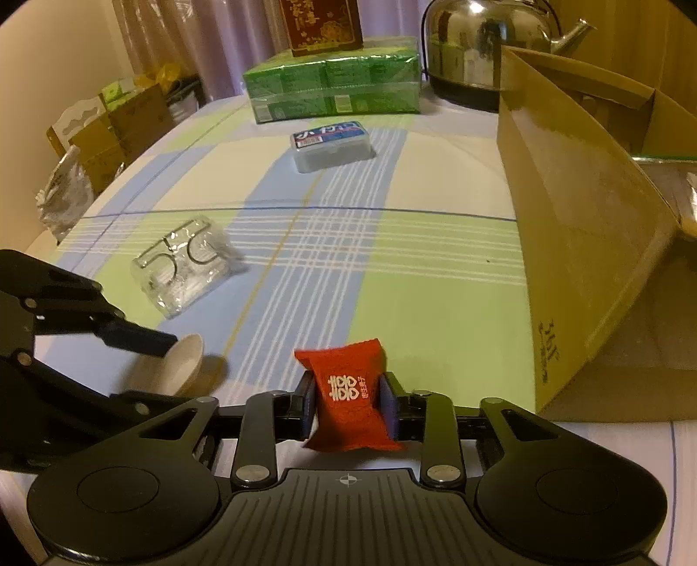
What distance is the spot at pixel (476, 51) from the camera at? about 358 mm
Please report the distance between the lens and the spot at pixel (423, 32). about 438 mm
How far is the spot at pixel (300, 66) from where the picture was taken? about 379 mm
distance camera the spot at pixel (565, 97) about 108 mm
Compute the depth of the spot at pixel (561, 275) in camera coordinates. about 134 mm
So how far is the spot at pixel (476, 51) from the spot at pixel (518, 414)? about 521 mm
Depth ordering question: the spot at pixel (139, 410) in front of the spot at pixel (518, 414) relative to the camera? nope
